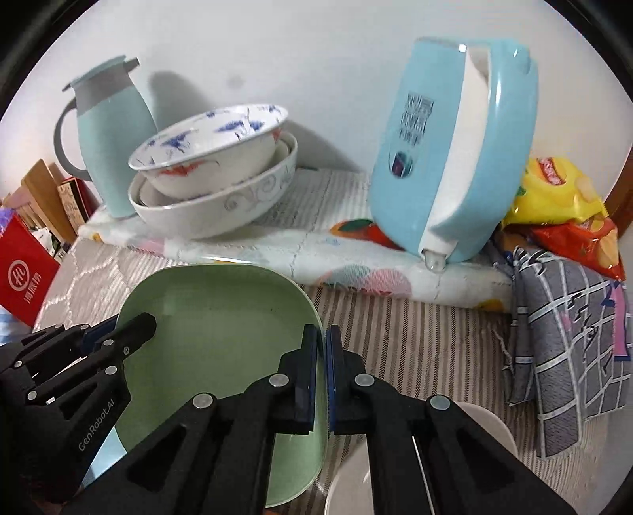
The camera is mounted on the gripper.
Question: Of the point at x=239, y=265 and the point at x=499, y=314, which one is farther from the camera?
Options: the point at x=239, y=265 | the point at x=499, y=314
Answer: the point at x=499, y=314

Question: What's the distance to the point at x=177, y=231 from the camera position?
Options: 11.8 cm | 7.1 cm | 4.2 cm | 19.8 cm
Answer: 19.8 cm

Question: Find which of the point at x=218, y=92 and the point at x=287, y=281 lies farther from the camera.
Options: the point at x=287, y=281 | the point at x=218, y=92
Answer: the point at x=218, y=92

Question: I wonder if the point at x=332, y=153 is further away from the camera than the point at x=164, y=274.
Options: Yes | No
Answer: Yes

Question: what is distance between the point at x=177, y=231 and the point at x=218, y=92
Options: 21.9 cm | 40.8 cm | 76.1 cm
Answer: 21.9 cm

